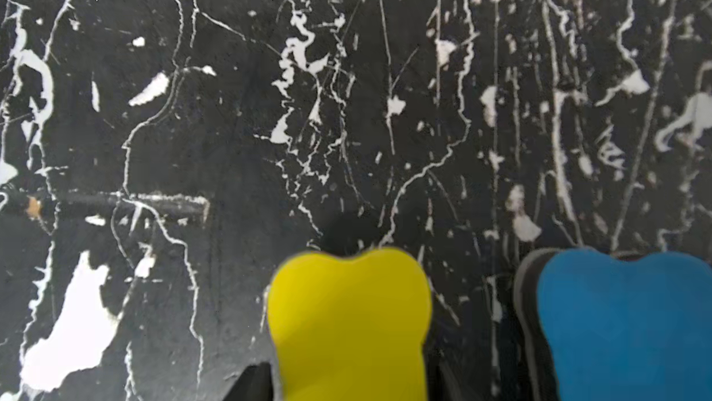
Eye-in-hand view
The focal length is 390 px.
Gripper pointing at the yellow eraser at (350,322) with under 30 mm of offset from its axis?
yes
